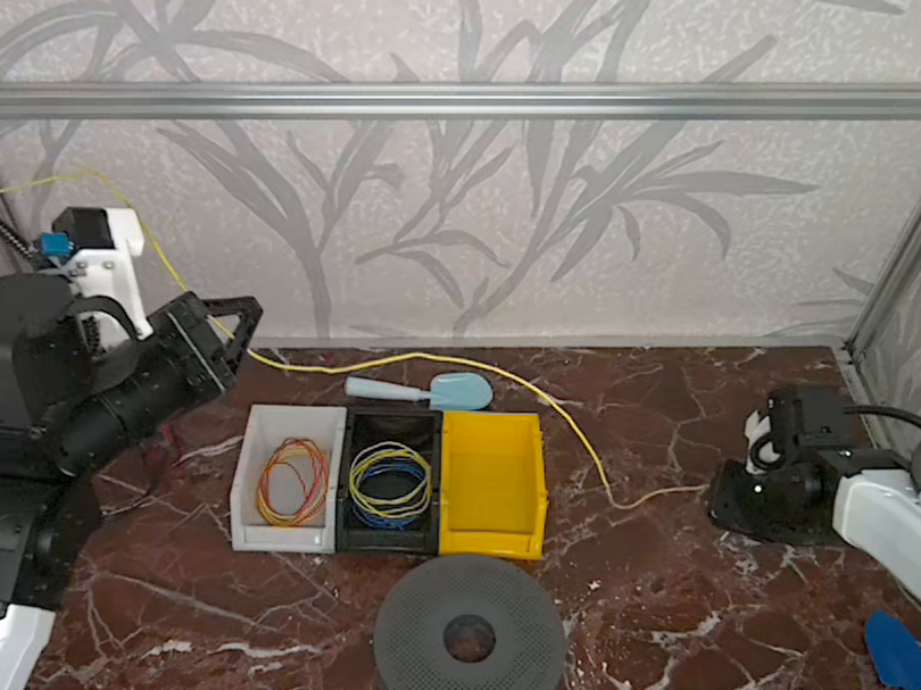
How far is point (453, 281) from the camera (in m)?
1.200
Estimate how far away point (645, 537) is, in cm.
103.9
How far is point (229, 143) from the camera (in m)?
1.035
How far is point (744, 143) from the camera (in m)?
1.040
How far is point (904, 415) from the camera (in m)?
0.804
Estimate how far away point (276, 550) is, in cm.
101.9
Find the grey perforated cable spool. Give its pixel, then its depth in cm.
(520, 678), 84.7 cm
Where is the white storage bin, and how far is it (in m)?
(288, 481), 1.039 m
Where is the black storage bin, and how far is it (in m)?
(409, 425), 1.081 m
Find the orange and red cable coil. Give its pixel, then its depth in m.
(291, 488), 1.013 m
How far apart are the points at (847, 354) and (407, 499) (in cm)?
73.1
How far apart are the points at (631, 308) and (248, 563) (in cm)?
66.2
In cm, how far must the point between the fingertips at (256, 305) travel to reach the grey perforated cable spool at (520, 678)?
46.9
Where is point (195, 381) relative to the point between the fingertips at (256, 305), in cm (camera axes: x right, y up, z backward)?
-2.3, -6.0, 8.1
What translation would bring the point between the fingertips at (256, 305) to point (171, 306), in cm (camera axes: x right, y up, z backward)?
-3.2, -1.4, 10.2
